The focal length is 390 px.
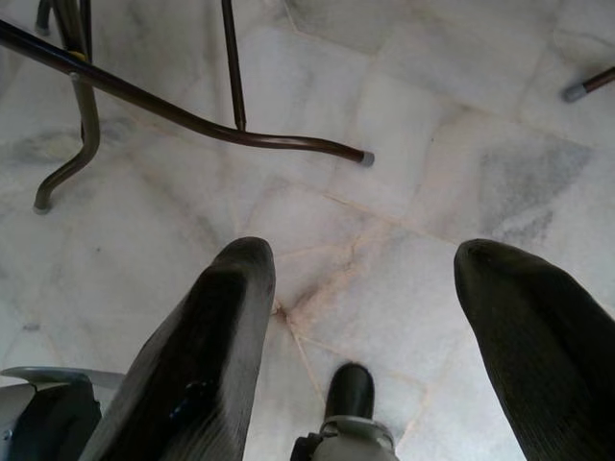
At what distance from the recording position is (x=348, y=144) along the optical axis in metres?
0.72

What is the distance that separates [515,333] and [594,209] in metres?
0.72

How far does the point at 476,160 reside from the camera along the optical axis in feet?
2.25

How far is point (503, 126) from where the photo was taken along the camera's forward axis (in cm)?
69.6

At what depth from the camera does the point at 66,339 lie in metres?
0.70

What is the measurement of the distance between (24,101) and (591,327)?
1092 millimetres

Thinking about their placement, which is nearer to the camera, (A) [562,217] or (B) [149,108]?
(B) [149,108]

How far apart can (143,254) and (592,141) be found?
0.83m

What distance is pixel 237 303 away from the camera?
6.6 cm

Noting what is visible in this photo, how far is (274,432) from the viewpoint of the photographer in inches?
24.12

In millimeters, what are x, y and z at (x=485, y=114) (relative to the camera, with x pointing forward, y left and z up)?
(705, -322, 206)

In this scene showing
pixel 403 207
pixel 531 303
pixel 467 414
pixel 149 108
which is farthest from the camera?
pixel 403 207

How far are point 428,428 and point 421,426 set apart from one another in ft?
0.03

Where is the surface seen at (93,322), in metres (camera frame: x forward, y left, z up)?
(0.705, 0.397, -0.175)

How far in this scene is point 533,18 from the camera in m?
0.76

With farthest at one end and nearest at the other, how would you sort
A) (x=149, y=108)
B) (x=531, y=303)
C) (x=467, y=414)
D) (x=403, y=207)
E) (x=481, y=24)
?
(x=481, y=24), (x=403, y=207), (x=467, y=414), (x=149, y=108), (x=531, y=303)

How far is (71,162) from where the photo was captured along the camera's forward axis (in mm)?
641

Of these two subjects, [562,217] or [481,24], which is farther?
[481,24]

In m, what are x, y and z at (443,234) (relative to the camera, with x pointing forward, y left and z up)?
(0.660, -0.228, -0.013)

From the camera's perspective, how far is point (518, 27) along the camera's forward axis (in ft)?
2.48

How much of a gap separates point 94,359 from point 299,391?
376mm

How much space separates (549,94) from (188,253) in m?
0.72
